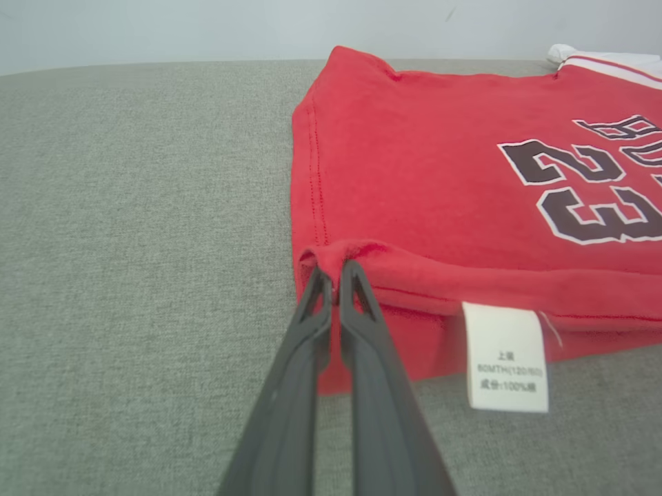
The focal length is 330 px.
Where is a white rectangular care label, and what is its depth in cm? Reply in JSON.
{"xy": [507, 379], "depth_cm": 10.4}
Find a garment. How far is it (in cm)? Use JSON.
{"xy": [556, 193], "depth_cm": 20.8}
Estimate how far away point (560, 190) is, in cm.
21.0
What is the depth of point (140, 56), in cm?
44.5
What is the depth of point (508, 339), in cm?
11.0
